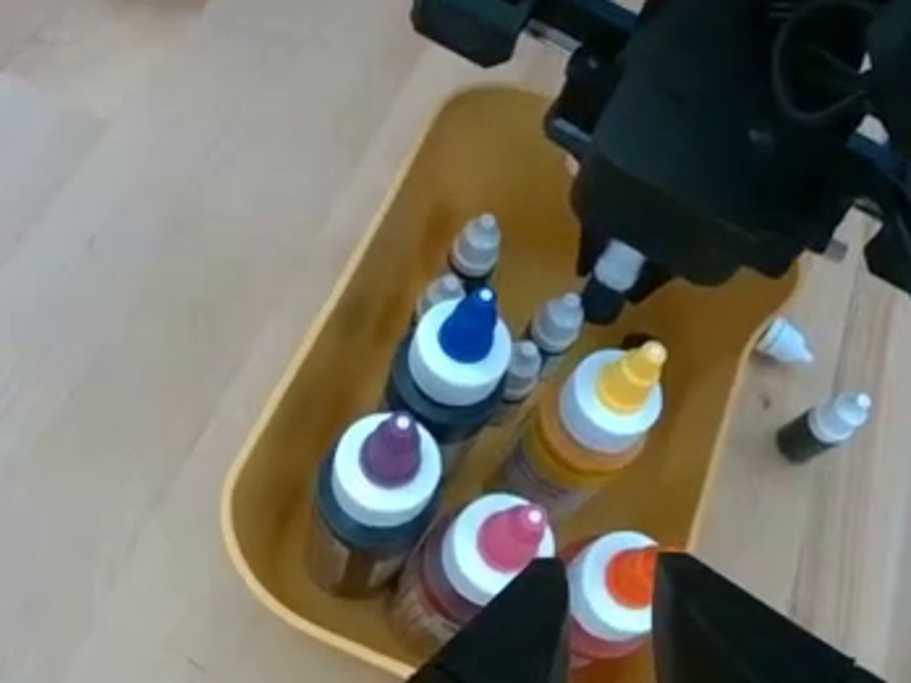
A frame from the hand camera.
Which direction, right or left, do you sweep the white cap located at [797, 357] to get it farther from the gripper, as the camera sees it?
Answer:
right
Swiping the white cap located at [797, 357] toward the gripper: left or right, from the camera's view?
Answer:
left
